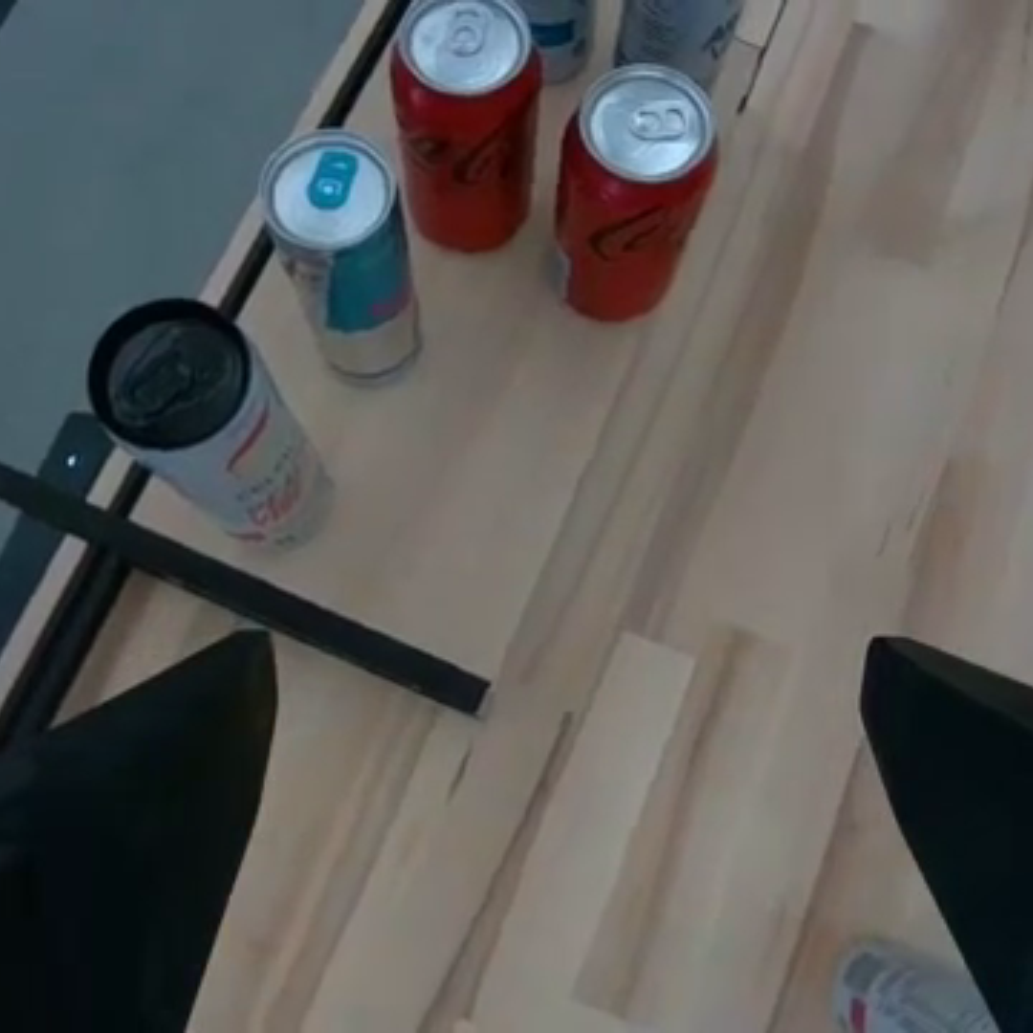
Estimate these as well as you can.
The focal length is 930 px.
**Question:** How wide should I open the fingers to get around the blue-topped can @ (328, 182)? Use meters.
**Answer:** 0.049 meters

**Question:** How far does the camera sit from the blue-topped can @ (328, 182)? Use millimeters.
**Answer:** 350 millimeters

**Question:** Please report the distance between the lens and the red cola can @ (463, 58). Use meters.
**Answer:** 0.378 meters

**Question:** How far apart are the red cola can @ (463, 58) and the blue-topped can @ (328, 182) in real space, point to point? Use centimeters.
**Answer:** 8.3 centimeters

